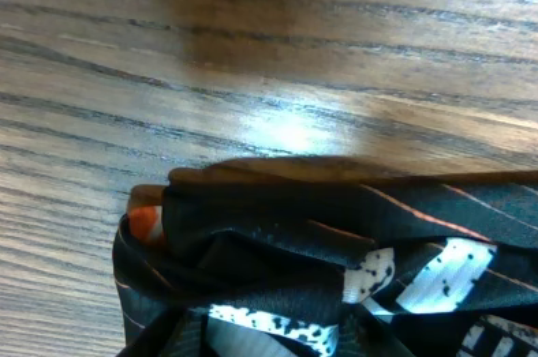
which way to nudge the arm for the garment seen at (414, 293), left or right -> To reach the garment seen at (414, 293), the hand has to go right.
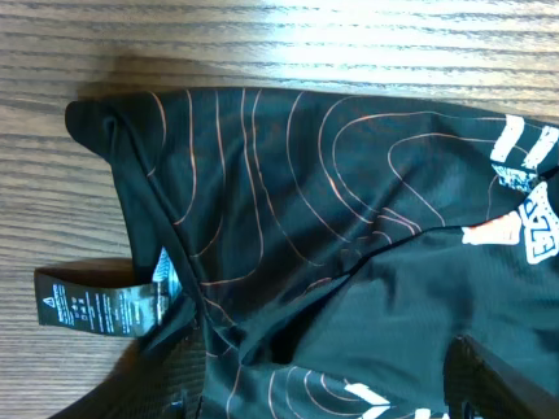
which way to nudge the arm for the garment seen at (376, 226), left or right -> To reach the garment seen at (376, 226), the hand has to go right.
